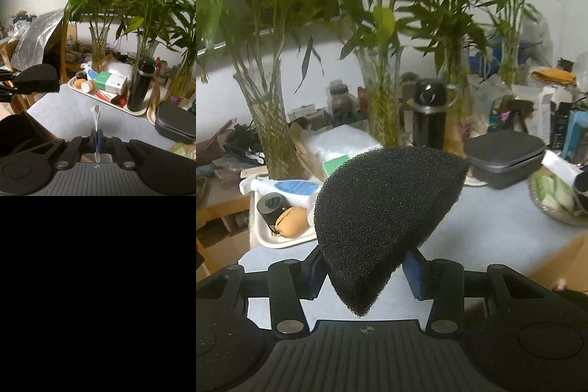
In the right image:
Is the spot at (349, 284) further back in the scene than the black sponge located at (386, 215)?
Nope.

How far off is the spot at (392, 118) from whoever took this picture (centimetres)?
I'd estimate 57.8 cm.

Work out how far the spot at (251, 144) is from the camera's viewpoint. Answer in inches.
28.4 in.

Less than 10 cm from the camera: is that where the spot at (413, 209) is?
Nope.

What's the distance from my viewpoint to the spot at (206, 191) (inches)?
Looks like 28.4 in.

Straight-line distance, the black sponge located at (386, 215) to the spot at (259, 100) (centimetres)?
Close to 45.6 cm.

